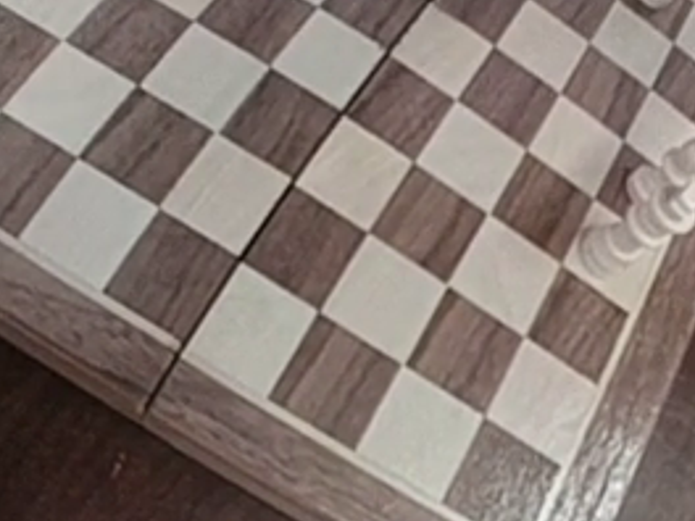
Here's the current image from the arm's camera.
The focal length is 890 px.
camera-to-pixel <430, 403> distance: 261 millimetres
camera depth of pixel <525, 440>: 265 millimetres
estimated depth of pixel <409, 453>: 254 millimetres
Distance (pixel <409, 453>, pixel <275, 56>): 135 millimetres
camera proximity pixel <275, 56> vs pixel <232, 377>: pixel <232, 377>
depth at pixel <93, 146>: 261 millimetres
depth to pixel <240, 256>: 261 millimetres
